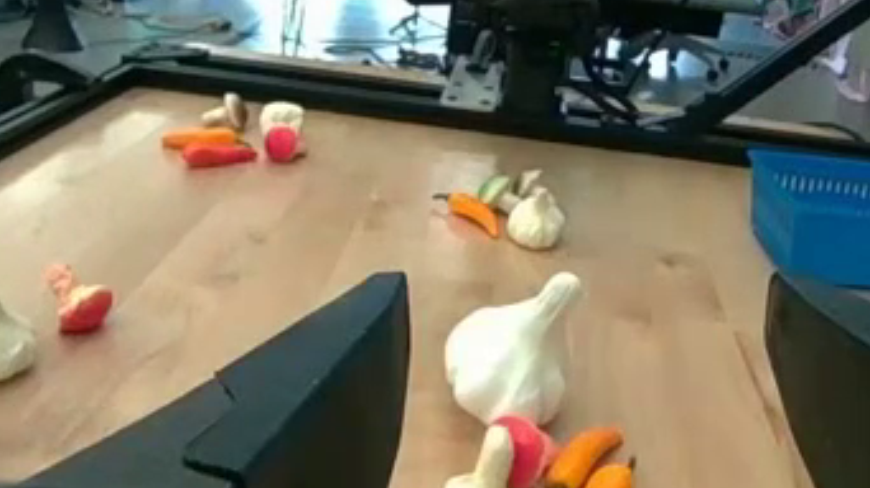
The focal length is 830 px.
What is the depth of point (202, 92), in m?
0.751
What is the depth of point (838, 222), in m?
0.517
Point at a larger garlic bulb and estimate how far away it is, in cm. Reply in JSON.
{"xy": [504, 341], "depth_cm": 35.7}
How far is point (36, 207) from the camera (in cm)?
50.9
